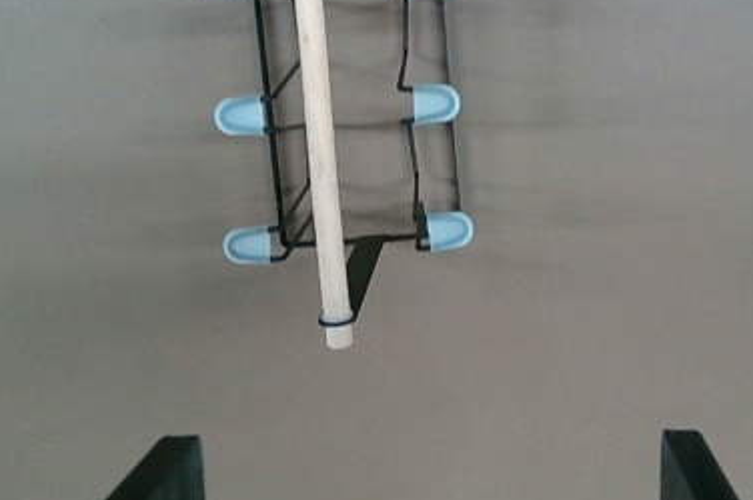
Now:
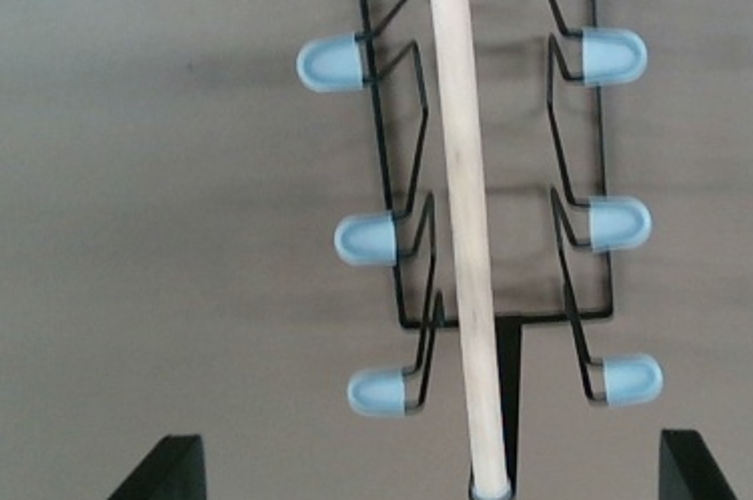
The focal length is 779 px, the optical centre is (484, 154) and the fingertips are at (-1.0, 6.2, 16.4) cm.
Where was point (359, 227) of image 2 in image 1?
[235, 105]
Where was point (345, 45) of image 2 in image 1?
out of view
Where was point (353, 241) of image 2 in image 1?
[229, 117]
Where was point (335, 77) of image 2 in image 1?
out of view
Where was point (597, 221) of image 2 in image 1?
[420, 101]
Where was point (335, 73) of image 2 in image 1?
out of view
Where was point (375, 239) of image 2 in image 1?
[247, 115]
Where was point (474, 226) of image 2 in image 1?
[318, 92]
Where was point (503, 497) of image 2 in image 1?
[346, 320]
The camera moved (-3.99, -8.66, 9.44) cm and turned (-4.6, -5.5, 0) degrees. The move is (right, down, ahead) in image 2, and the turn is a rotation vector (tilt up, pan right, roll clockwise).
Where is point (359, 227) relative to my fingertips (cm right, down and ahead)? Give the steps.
Same point in image 1: (235, 105)
Lens distortion: small
Corrected for the turn = (235, 105) rotated by (4.6, 5.5, 0) degrees = (314, 44)
Shift in y = 44 - 227 = -183 px
Pixels from centre = 44 - 154 = -110 px
Depth = (focal length * move down - pixels from centre * move ahead) / shift = (779 * (-8.66) - (-110) * 9.44) / (-183) = (-6746.14 - (-1038.4)) / (-183) = -5707.74 / (-183) = 31.2 cm
Right of the camera = (x - centre x) * depth / focal length = (359 - 484) * 31.2 / 779 = -5.0 cm
Down from the camera = (y - centre y) * depth / focal length = (227 - 154) * 31.2 / 779 = 2.9 cm
Offset = (right, down, depth) - fingertips = (-5.0, 2.9, 31.2) - (-1.0, 6.2, 16.4) = (-4.0, -3.3, 14.8) cm
Would closing now pinch that exact spot? no
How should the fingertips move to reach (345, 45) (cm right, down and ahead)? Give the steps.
Same point in image 1: out of view, so can't triangulate
Estimated depth: about 29.8 cm
Right of the camera = (x - centre x) * depth / focal length = (345 - 484) * 29.8 / 779 = -5.3 cm
Down from the camera = (y - centre y) * depth / focal length = (45 - 154) * 29.8 / 779 = -4.2 cm
Offset = (right, down, depth) - fingertips = (-5.3, -4.2, 29.8) - (-1.0, 6.2, 16.4) = (-4.3, -10.4, 13.4) cm
Would closing now pinch that exact spot? no
